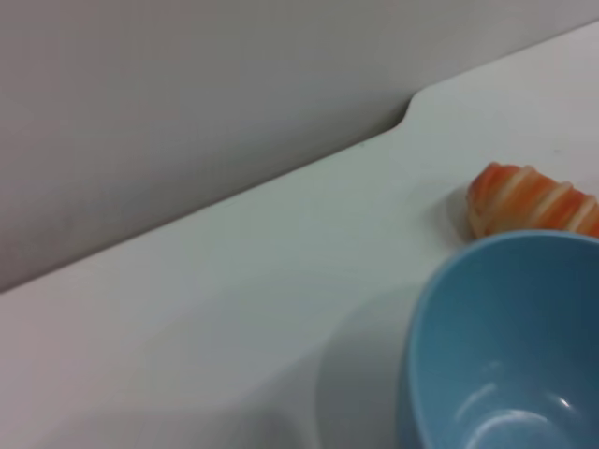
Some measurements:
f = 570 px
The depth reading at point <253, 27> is twenty-nine centimetres.
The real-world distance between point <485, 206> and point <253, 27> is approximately fifteen centimetres.
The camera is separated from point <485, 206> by thirty-one centimetres.
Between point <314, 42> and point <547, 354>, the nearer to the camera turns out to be point <547, 354>.
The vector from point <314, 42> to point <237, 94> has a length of five centimetres.
